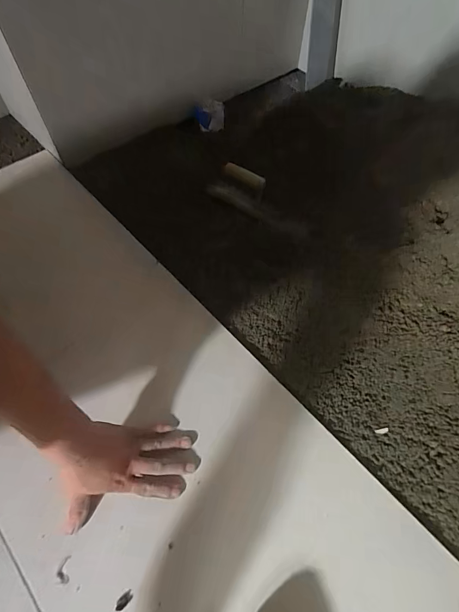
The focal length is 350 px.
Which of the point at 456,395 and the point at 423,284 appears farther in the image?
the point at 423,284

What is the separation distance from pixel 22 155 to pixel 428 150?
98.7 centimetres

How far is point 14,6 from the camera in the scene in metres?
0.55

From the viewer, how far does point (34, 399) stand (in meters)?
0.41

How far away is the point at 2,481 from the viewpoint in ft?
1.81

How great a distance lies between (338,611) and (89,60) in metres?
0.93

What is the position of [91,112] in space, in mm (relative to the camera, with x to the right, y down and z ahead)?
(-306, -434, 770)

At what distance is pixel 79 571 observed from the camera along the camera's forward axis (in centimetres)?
50.1

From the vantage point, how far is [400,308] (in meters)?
0.69

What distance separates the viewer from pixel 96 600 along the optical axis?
48.7 cm

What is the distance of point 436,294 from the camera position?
68.1 centimetres

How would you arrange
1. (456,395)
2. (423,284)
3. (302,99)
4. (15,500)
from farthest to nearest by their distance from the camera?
(302,99) → (423,284) → (456,395) → (15,500)

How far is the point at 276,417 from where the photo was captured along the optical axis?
595 mm

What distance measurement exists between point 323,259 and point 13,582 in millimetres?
711

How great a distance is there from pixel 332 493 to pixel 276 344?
0.24m

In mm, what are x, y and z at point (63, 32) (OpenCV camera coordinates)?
(-274, -454, 561)

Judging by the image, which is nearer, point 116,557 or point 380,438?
point 116,557

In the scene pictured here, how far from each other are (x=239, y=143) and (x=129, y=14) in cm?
51.3

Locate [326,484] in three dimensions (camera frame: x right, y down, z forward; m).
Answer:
(0.149, 0.267, 0.545)

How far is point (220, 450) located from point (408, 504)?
0.29 meters

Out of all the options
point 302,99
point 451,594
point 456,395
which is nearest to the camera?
point 451,594

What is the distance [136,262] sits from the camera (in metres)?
0.73

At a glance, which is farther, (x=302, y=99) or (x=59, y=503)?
(x=302, y=99)
